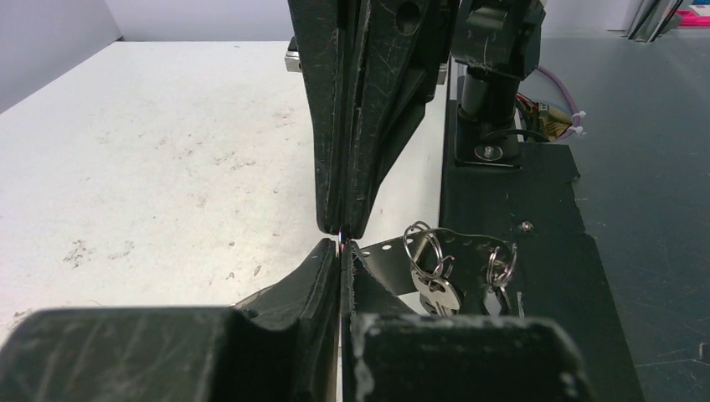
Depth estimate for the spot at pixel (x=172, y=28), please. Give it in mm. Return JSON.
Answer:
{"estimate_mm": 792}
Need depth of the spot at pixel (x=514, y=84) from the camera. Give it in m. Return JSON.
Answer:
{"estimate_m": 0.403}
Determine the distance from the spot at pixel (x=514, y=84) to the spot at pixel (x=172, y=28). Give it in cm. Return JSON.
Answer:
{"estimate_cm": 74.4}
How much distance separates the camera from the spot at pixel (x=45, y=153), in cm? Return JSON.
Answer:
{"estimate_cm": 49.1}
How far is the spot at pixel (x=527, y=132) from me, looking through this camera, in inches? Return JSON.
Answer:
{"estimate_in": 16.7}
